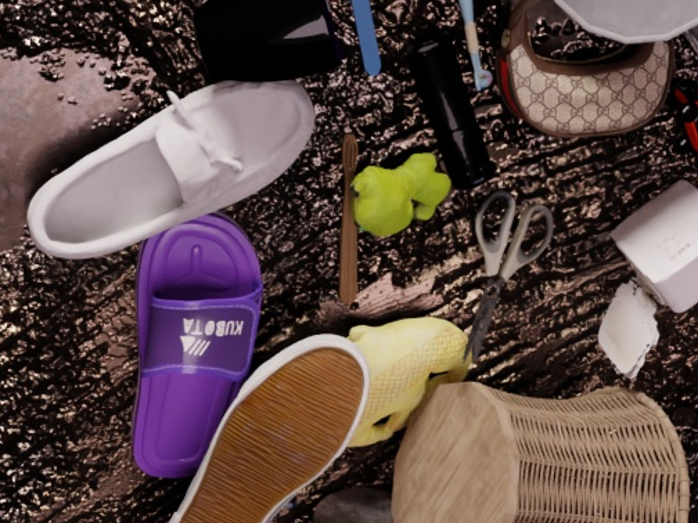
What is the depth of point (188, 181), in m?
0.976
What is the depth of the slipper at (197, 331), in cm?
110.3
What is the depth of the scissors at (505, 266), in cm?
119.1
